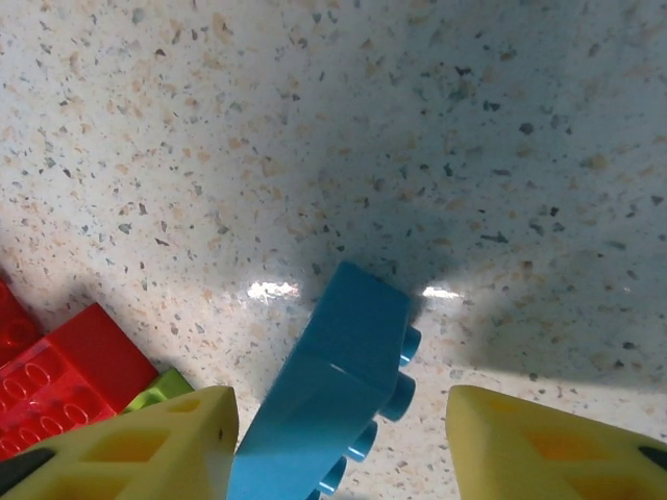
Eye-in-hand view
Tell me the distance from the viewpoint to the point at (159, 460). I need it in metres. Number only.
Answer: 0.06
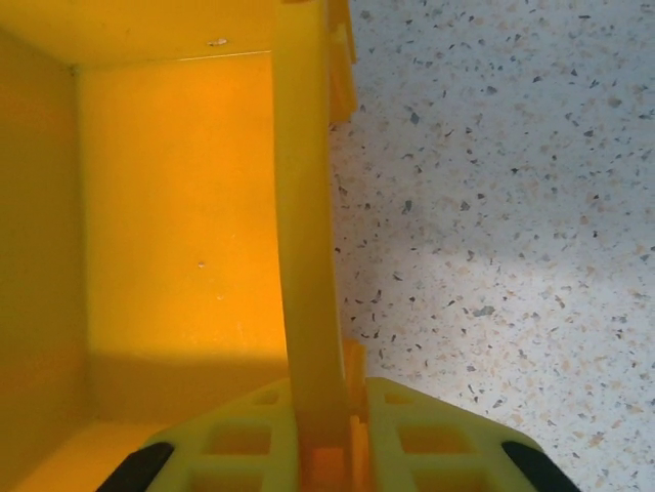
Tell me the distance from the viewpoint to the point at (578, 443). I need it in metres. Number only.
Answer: 0.14
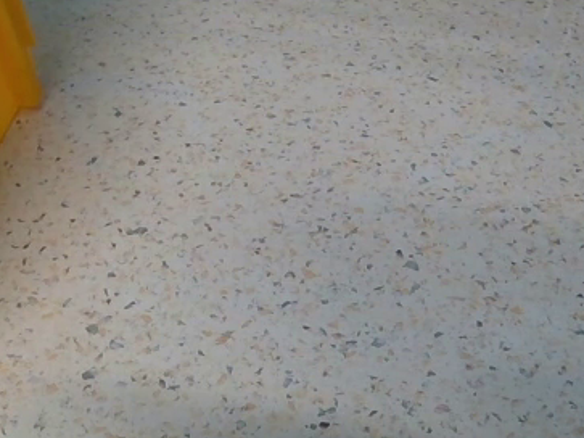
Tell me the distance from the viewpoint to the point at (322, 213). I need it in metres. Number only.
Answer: 0.24
